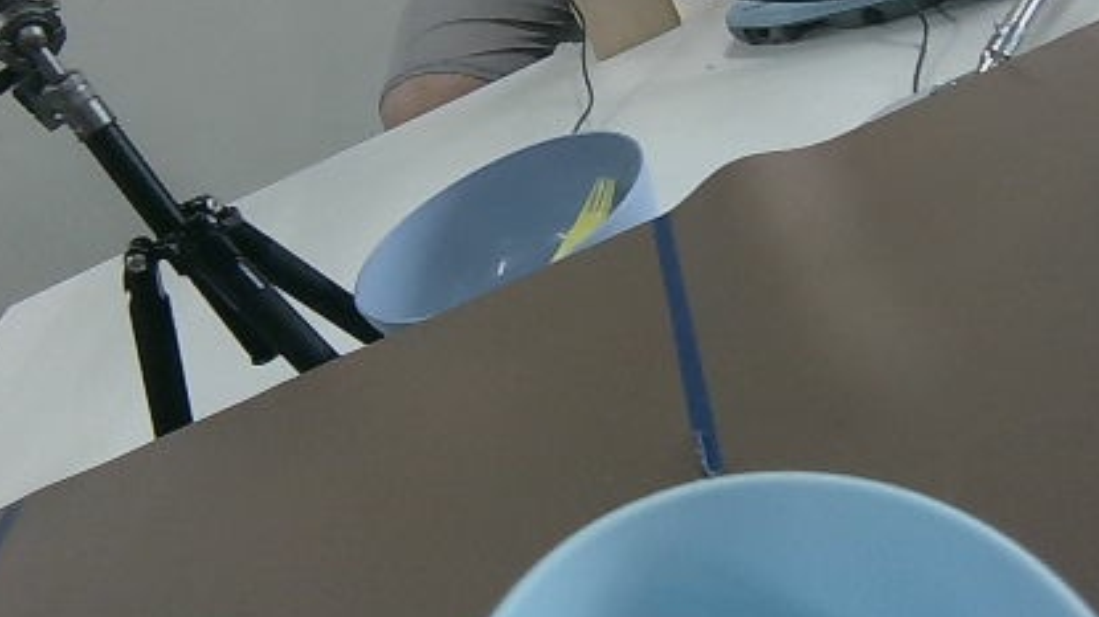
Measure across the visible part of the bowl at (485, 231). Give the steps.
Actual size ≈ 19.3 cm
Edges: (355, 289), (642, 157)
Size in pixels = √((642 − 355)² + (289 − 157)²) = 316 px
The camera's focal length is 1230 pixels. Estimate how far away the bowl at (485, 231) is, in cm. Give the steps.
Distance = focal length × actual size ÷ size in pixels = 1230 × 19.3 ÷ 316 = 75.1 cm
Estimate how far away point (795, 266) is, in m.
0.554
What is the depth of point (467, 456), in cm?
54.0
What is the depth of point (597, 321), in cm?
58.7
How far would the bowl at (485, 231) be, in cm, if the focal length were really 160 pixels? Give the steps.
Distance = focal length × actual size ÷ size in pixels = 160 × 19.3 ÷ 316 = 9.8 cm
